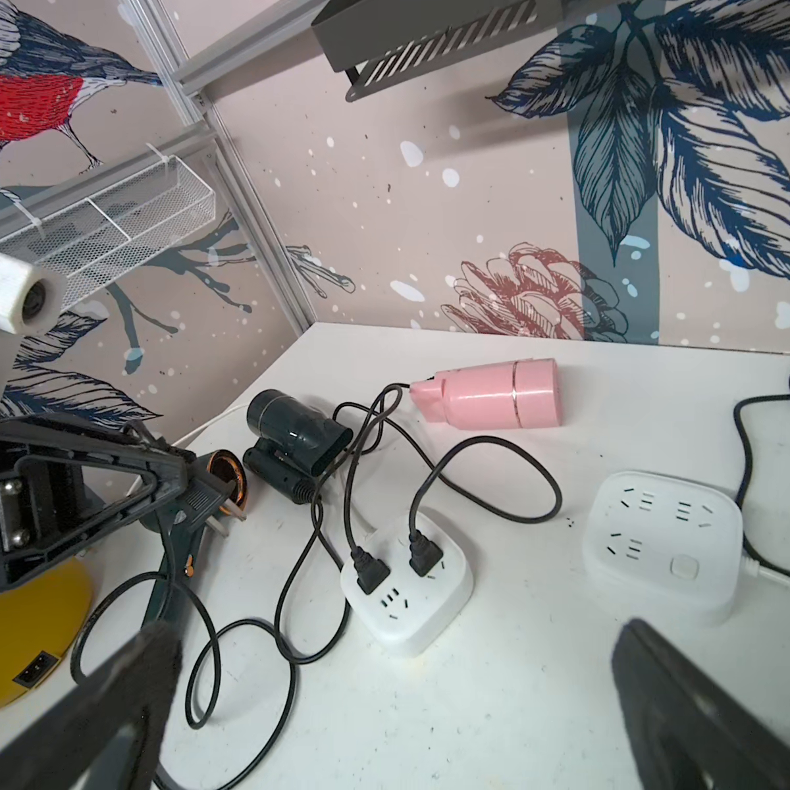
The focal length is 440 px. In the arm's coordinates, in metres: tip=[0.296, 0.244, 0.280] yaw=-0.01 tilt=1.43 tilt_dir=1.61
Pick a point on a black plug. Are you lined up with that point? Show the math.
Black plug: at (423, 550)
Where the gripper would land, going straight down: below the image
Offset right in the image ≈ -0.051 m
Offset up in the image ≈ 0.180 m
Image right, in the arm's axes = (cos(yaw), sin(yaw)) = (cos(-0.01), sin(-0.01)) = (1.000, -0.010)
Image up, in the arm's axes = (-sin(yaw), cos(yaw)) = (0.010, 1.000)
Move = offset right × image right + offset up × image up = -0.051 × (1.000, -0.010) + 0.180 × (0.010, 1.000) = (-0.049, 0.181) m
Goal = tip + move = (0.296, 0.244) + (-0.049, 0.181) = (0.247, 0.425) m
Distance to move = √((-0.049)² + 0.181²) = 0.188 m
Lined up (within 0.02 m)? 0.188 ≥ 0.02, so no
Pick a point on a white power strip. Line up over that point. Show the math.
White power strip: at (415, 604)
Where the gripper would land, going straight down: below the image
Offset right in the image ≈ -0.067 m
Offset up in the image ≈ 0.150 m
Image right, in the arm's axes = (cos(yaw), sin(yaw)) = (cos(-0.01), sin(-0.01)) = (1.000, -0.010)
Image up, in the arm's axes = (-sin(yaw), cos(yaw)) = (0.010, 1.000)
Move = offset right × image right + offset up × image up = -0.067 × (1.000, -0.010) + 0.150 × (0.010, 1.000) = (-0.066, 0.151) m
Goal = tip + move = (0.296, 0.244) + (-0.066, 0.151) = (0.230, 0.395) m
Distance to move = √((-0.066)² + 0.151²) = 0.165 m
Lined up before the move (within 0.02 m)? 0.165 ≥ 0.02, so no
